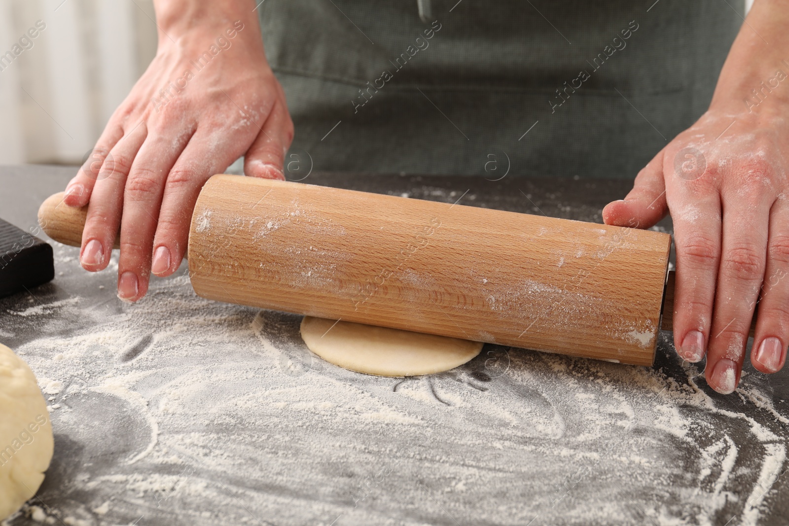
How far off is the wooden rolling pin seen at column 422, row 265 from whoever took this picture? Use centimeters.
45.4 centimetres
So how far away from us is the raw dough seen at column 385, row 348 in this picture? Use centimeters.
47.5 centimetres
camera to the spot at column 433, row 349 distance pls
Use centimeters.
47.6 centimetres
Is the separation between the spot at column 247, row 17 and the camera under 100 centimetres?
yes
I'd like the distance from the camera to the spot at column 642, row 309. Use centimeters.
44.0 centimetres
